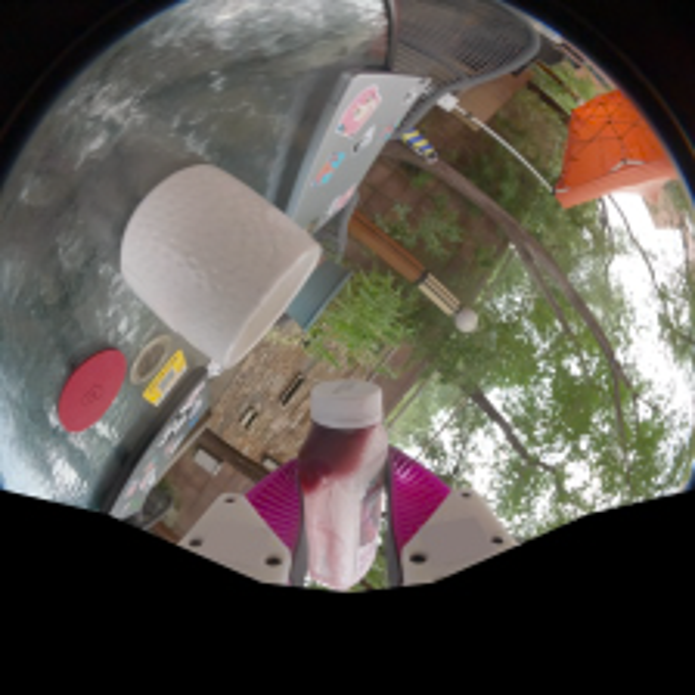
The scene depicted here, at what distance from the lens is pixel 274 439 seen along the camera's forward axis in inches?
130.70

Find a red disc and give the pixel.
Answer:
(94, 389)

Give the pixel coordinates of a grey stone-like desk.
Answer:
(94,187)

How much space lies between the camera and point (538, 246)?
2.54 meters

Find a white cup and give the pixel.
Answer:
[218, 255]

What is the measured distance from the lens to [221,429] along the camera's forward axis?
3.28 metres

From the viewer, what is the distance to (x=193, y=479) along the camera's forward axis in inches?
127.70

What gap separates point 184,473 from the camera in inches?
127.24
